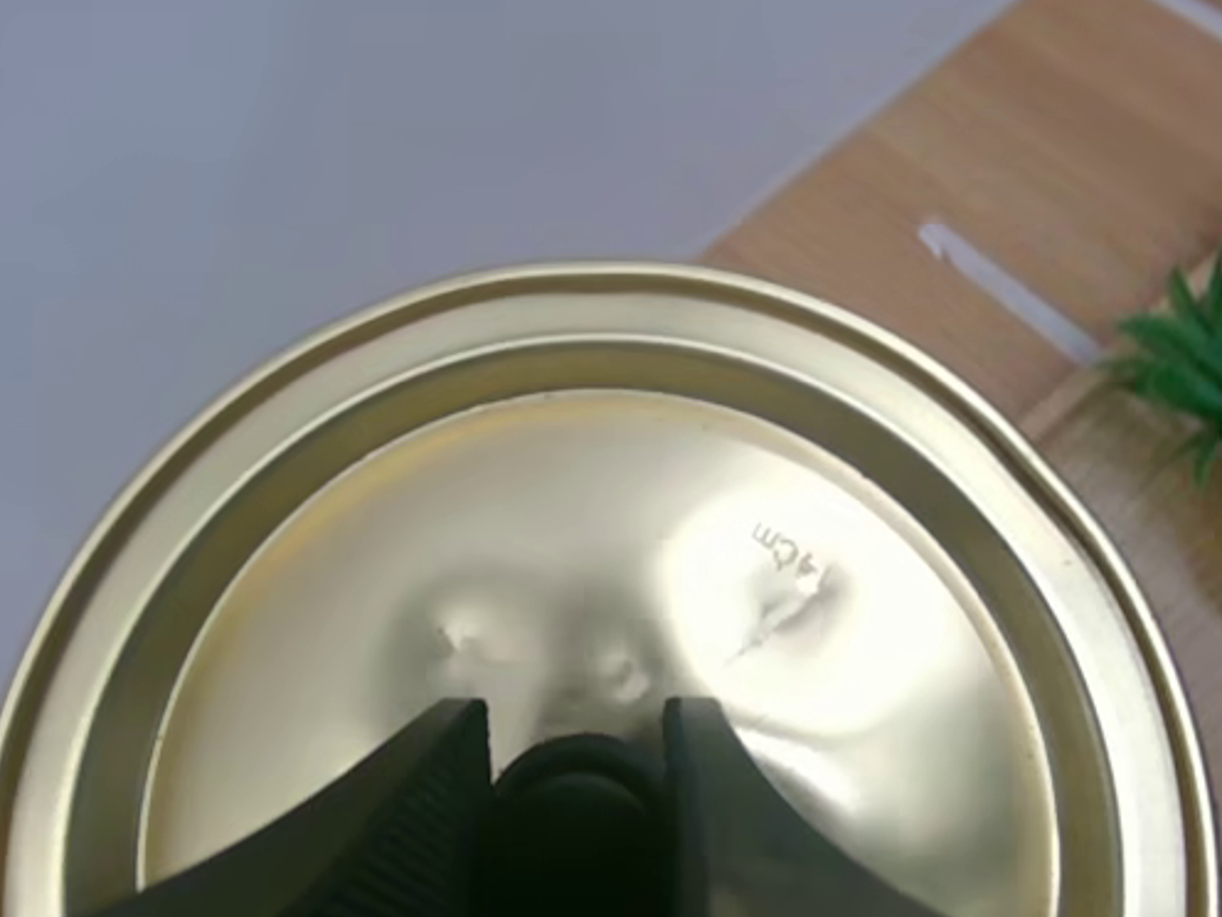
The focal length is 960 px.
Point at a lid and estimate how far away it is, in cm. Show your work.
Location: (560, 494)
Edge pixels: (67, 576), (1183, 707)
Apparent size = √((1183 − 67)² + (707 − 576)²) = 1124 px
Physical size ≈ 15.8 cm
Depth = focal length × physical size ÷ apparent size = 960 × 15.8 ÷ 1124 = 13.5 cm
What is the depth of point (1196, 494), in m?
0.33
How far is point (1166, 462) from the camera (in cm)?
33.7
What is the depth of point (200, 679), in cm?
14.6
